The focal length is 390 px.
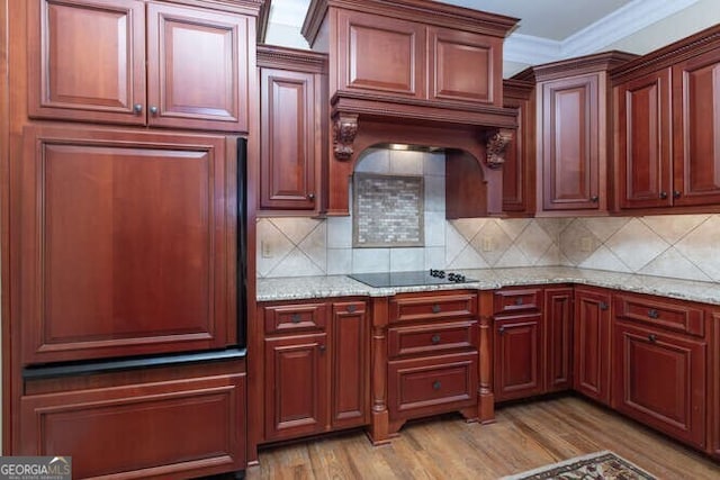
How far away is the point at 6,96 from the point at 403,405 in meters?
2.41

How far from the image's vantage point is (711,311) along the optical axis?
2.02 metres

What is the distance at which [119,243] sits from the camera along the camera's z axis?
1692 mm

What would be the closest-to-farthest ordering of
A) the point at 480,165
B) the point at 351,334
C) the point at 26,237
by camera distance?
the point at 26,237
the point at 351,334
the point at 480,165

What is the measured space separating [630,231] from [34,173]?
361 centimetres

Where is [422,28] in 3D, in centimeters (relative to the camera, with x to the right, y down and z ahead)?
(38, -127, 237)

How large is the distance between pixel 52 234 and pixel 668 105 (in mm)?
3306

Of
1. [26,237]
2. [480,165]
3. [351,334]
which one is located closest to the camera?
[26,237]

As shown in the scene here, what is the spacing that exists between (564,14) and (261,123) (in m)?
2.41

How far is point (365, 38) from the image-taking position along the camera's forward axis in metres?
2.28

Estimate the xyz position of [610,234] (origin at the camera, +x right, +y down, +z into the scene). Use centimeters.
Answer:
(197, -4, 310)

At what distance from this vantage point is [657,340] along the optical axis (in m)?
2.27

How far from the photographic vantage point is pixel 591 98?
273 centimetres

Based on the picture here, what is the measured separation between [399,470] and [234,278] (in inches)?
51.3

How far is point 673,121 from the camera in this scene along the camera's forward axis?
2.36 metres

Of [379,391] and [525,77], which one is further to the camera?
[525,77]

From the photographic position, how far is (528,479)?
6.41ft

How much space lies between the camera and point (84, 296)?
1.65 metres

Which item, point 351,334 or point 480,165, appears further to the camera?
point 480,165

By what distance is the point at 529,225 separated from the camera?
133 inches

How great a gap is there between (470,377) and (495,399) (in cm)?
29

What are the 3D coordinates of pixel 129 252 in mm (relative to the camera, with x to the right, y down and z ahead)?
(-995, 54, 1707)

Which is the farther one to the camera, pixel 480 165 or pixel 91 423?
pixel 480 165
